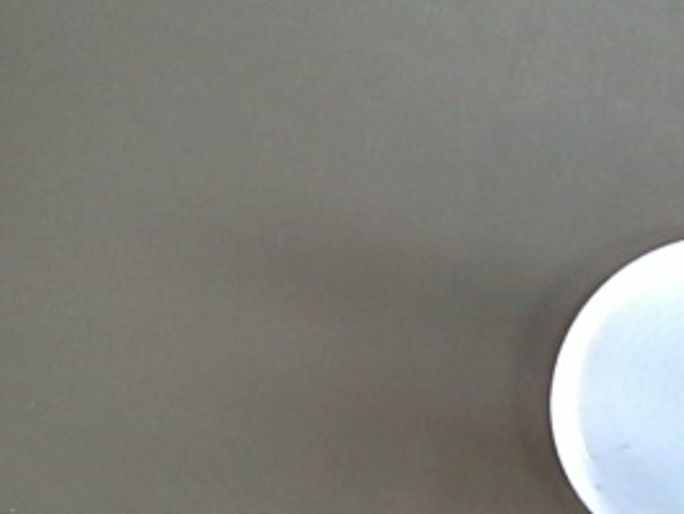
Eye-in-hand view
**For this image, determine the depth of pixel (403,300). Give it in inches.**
21.9 in

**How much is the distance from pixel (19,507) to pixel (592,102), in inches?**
15.9 in

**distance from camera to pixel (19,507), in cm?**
62.3 cm

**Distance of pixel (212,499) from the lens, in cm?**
59.7 cm

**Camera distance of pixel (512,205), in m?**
0.537 m

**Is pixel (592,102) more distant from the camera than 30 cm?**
Yes

